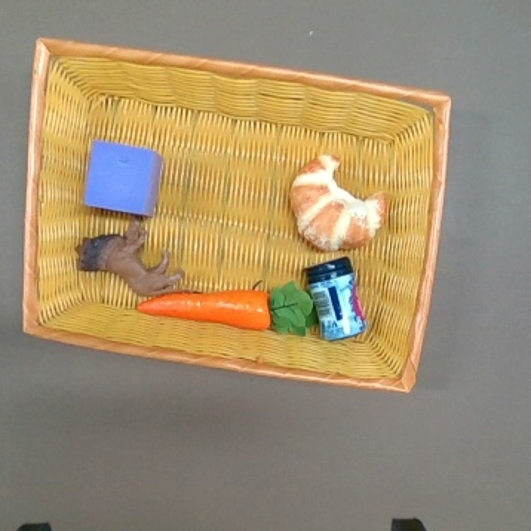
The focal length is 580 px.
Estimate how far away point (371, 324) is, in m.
0.61
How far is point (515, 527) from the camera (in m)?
0.64
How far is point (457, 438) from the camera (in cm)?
63.2
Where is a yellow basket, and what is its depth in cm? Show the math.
Pixel: (235, 128)
Opposite edges: (28, 189), (436, 243)
Size in pixels = sqrt((436 - 28)^2 + (243 - 189)^2) = 412 px
Real size ≈ 39.2 cm
Distance from the camera = focal length * real size / size in pixels = 580 * 39.2 / 412 = 55.2 cm
